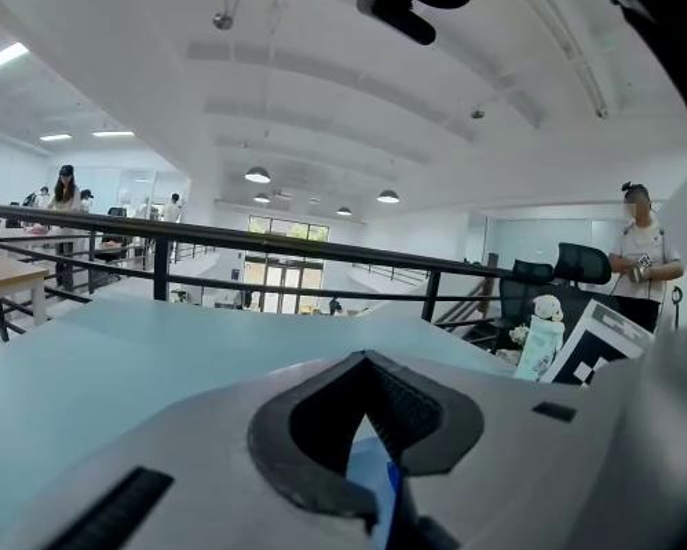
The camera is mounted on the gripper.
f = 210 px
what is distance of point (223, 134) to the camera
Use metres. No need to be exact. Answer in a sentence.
From the viewpoint of this photo, point (223, 134) is 4.0 meters away.
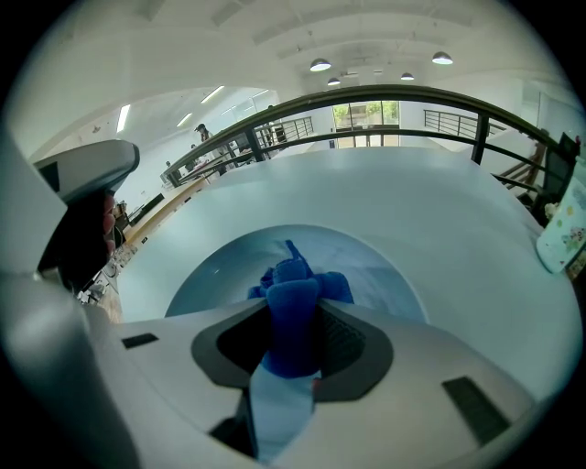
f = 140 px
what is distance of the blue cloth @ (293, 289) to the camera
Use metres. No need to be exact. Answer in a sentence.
From the viewpoint of this photo, the blue cloth @ (293, 289) is 0.1 meters away.
